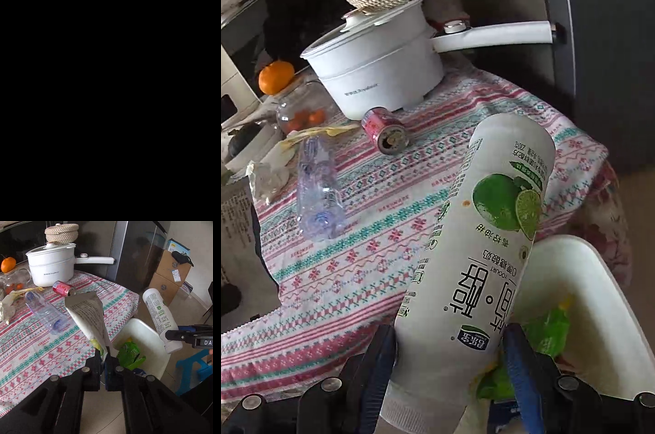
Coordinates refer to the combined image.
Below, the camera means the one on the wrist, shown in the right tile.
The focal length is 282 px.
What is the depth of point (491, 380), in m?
0.39
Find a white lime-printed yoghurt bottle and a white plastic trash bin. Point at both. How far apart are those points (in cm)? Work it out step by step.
White lime-printed yoghurt bottle: pixel (475, 267), depth ≈ 10.8 cm
White plastic trash bin: pixel (608, 303), depth ≈ 26.9 cm
Offset in the image plane ≈ 16.8 cm
Depth offset = 26.9 - 10.8 = 16.1 cm
Straight-line distance = sqrt(offset in the image plane^2 + depth offset^2) = sqrt(16.8^2 + 16.1^2) = 23.3 cm
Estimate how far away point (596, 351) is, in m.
0.33
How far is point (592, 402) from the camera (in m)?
0.07
